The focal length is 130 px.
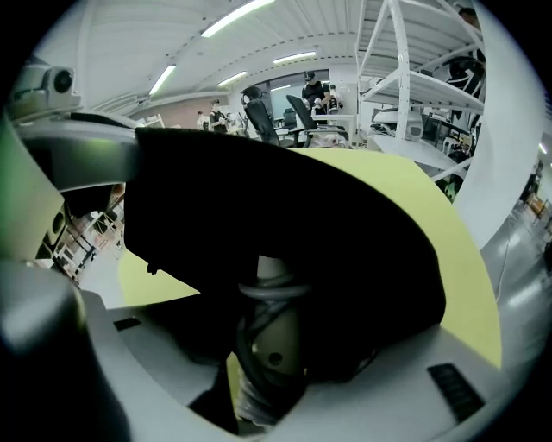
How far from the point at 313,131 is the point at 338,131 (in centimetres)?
20.2

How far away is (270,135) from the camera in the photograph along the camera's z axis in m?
1.305

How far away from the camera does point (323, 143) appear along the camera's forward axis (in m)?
1.110

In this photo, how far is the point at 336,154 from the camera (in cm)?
36.6

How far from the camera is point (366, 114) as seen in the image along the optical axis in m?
2.997

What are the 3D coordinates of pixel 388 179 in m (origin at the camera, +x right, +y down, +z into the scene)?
(0.254, -0.098, 0.236)

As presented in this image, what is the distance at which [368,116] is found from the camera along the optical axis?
2994 millimetres

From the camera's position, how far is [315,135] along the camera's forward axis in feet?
3.577

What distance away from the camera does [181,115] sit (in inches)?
116.83

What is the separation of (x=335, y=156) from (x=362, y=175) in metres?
0.133

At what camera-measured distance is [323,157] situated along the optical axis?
36.9 cm

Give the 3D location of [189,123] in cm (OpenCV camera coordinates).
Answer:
(-292.8, -331.1, 325.9)

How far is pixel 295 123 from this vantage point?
4.601m

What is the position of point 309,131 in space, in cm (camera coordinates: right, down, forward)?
(26.8, -74.9, 94.2)
